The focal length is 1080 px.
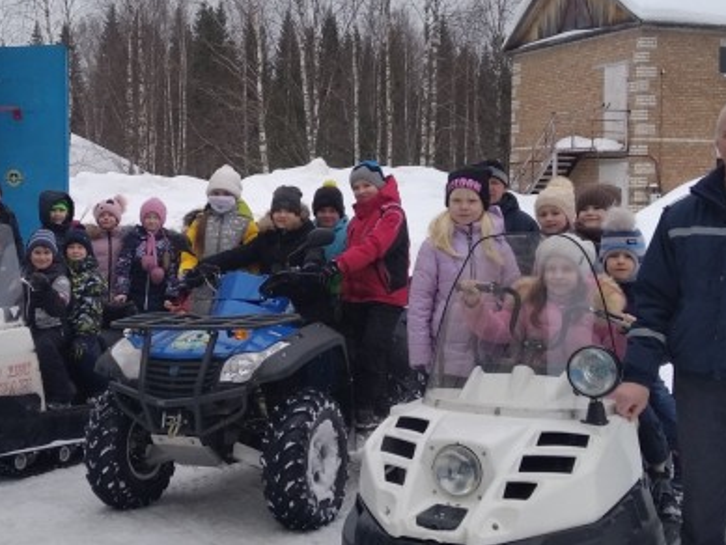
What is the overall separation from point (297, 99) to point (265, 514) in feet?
113

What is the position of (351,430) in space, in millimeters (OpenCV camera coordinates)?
(-66, 855, 5932)

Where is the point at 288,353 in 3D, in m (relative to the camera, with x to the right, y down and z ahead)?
(-0.35, 0.38, 5.04)

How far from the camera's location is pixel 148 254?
7178 millimetres

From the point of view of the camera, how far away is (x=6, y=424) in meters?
5.69

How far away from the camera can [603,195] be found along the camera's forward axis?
223 inches

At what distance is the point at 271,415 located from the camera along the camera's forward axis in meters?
5.11

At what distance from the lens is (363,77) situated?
3978 centimetres

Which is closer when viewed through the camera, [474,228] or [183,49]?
[474,228]

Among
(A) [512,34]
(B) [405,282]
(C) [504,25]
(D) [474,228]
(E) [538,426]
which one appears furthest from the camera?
(C) [504,25]

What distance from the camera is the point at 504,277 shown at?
143 inches

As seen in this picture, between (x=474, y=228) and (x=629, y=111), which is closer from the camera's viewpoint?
(x=474, y=228)

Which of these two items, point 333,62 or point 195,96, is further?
point 195,96

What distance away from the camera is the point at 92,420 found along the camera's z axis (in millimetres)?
5239

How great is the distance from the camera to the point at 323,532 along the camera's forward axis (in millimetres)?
4929

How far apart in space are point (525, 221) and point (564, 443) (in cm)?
291

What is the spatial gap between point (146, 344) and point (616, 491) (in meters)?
2.58

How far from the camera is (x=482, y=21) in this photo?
4172cm

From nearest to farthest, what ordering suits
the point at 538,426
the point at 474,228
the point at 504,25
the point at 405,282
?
1. the point at 538,426
2. the point at 474,228
3. the point at 405,282
4. the point at 504,25

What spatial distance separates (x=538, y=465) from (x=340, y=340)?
237cm

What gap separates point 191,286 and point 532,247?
2.62 m

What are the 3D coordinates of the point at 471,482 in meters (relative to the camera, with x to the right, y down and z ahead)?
(0.31, 0.60, 3.17)

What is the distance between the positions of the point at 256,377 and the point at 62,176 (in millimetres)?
9482
